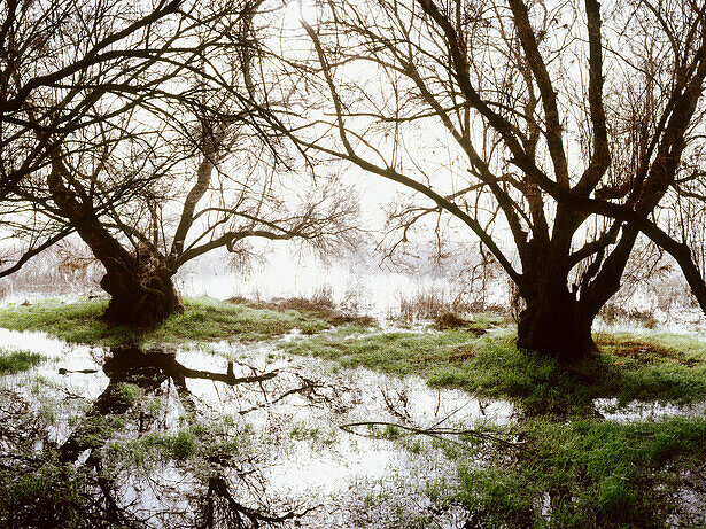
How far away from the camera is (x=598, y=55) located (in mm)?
8330

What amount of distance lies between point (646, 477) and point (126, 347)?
30.4 feet

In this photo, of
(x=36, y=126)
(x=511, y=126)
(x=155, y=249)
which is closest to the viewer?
(x=36, y=126)

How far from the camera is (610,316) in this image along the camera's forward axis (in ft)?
56.5

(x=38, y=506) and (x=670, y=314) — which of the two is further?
(x=670, y=314)

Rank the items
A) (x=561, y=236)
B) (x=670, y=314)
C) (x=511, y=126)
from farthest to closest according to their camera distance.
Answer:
(x=670, y=314) → (x=561, y=236) → (x=511, y=126)

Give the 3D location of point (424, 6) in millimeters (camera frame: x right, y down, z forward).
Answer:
(625, -2382, 5737)

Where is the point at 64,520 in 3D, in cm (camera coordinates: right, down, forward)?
(-218, 194, 431)

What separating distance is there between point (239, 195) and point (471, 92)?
10286mm

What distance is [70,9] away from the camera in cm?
401

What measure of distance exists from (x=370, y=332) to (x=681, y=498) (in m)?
9.11

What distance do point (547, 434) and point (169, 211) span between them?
11883mm

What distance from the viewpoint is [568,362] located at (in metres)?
10.5

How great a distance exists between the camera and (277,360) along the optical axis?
1081cm

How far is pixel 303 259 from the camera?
65.7 feet

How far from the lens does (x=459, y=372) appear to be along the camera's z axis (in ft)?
31.7

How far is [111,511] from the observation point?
4.52m

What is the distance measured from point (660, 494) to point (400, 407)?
3095mm

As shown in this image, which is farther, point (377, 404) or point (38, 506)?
point (377, 404)

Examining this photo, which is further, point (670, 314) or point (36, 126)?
point (670, 314)

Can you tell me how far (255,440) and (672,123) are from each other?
5157mm

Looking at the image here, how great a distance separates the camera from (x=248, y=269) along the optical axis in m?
17.5

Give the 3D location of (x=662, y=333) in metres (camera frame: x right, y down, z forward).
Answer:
(6.69, 1.52, 14.48)
